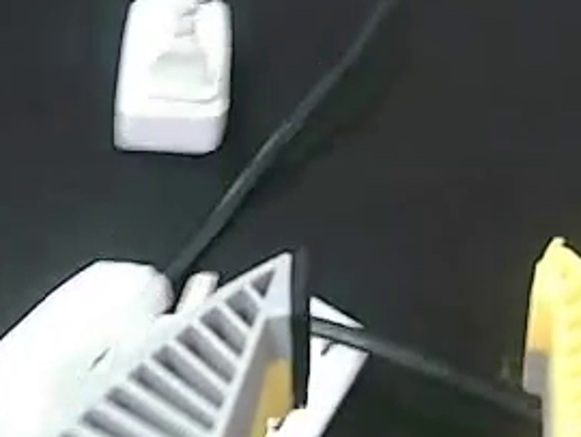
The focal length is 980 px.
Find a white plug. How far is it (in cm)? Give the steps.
Location: (171, 102)
Edge pixels: (119, 63), (229, 70)
Apparent size = √((229 - 119)² + (70 - 63)²) = 110 px
True size ≈ 3.3 cm
Depth = focal length · true size / apparent size = 980 · 3.3 / 110 = 29.4 cm
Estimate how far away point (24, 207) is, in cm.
27.7
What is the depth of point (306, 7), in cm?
34.6
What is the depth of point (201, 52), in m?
0.288
